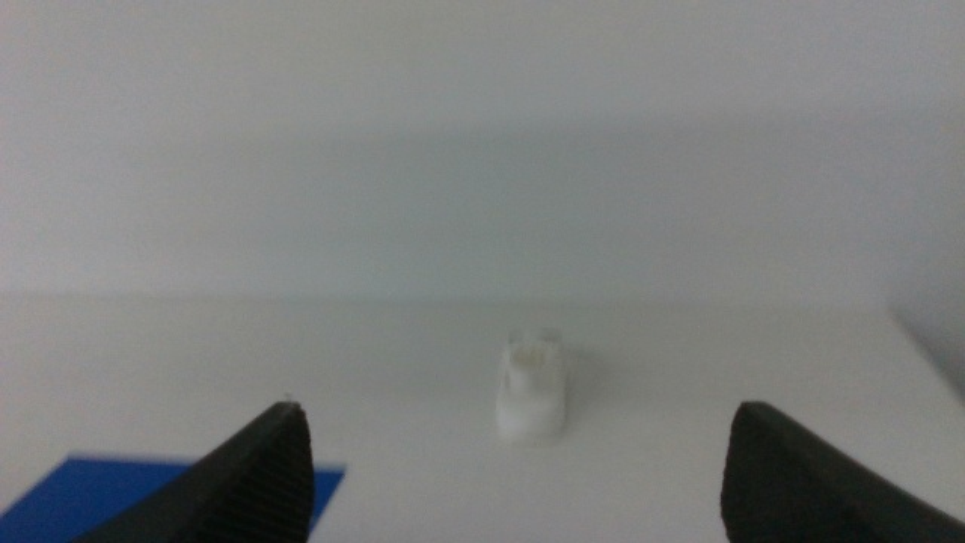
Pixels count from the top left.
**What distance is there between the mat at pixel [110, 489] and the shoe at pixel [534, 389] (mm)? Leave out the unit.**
278

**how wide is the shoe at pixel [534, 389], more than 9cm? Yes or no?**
no

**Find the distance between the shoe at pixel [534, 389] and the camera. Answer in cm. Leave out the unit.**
47.9

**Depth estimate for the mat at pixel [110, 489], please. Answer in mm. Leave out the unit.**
428

